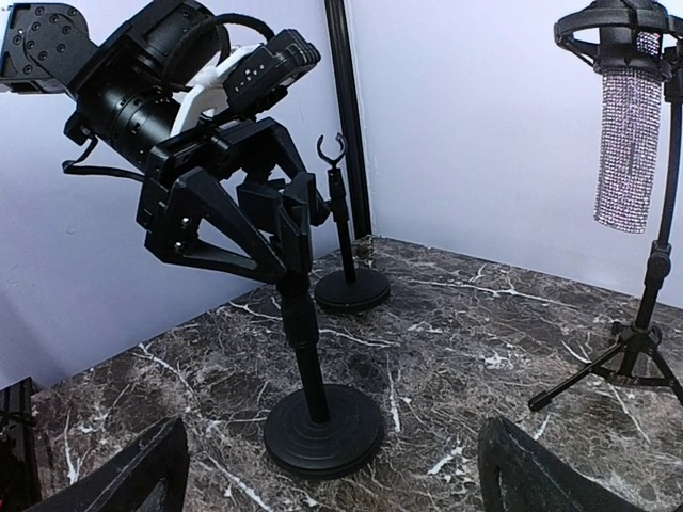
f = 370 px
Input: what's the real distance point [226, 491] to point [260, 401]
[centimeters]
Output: 11.3 centimeters
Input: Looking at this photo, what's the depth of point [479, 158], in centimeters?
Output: 57.4 centimeters
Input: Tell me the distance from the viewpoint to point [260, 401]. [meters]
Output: 0.357 meters
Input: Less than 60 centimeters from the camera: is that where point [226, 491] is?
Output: Yes
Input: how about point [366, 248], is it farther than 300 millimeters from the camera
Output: Yes
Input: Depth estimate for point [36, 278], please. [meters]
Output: 0.399 meters
